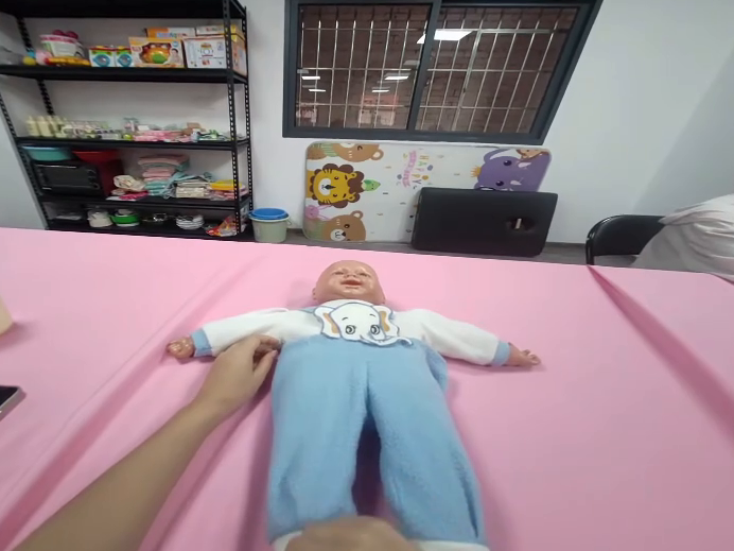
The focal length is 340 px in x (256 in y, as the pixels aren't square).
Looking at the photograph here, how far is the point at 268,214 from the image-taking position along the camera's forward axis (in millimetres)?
2174

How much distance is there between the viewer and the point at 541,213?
271.2 centimetres

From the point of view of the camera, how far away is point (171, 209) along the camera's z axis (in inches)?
83.13

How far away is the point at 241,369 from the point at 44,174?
280.6 cm

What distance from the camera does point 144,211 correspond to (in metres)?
2.145

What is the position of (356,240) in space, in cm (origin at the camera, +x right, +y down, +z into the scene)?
(-8.8, -34.7, 250.1)

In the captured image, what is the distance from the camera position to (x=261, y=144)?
1.995m

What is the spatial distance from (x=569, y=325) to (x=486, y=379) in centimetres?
25.0

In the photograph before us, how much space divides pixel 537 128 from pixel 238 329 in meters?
2.718

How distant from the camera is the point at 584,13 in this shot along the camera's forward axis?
174.4cm

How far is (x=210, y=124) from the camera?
1823 millimetres

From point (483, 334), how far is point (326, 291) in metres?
0.232

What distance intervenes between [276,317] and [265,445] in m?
0.191

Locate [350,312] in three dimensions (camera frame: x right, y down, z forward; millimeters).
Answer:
(-26, 65, 483)

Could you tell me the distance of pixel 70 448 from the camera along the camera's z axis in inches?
12.69

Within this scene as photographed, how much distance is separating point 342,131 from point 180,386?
7.040 ft

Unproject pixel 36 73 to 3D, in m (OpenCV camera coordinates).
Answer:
(-2.004, -1.629, 1.512)

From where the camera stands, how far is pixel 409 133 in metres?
2.176
